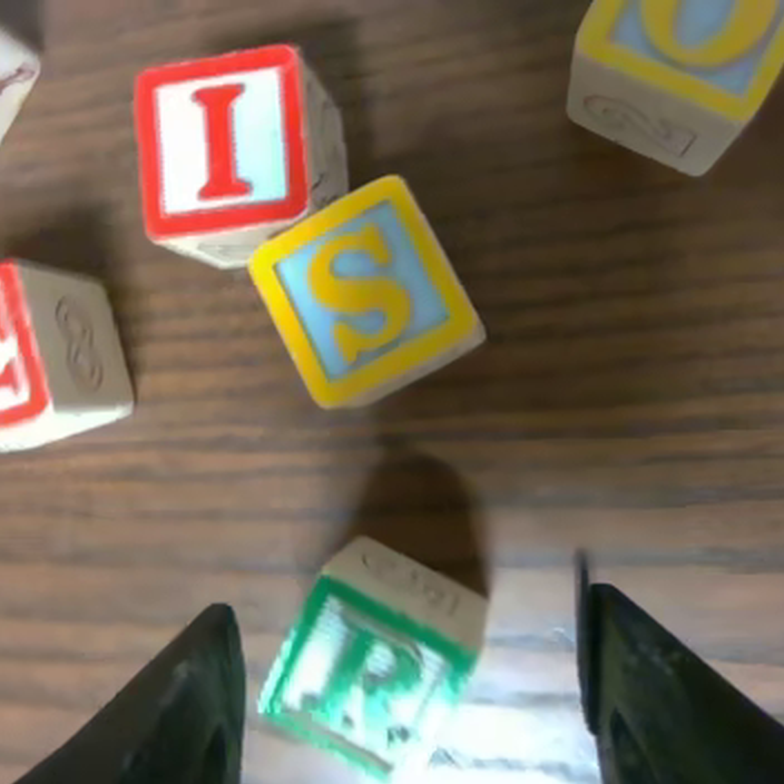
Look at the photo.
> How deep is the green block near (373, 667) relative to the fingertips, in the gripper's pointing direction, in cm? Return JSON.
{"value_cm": 1.8}
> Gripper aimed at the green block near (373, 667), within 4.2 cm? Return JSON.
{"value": true}
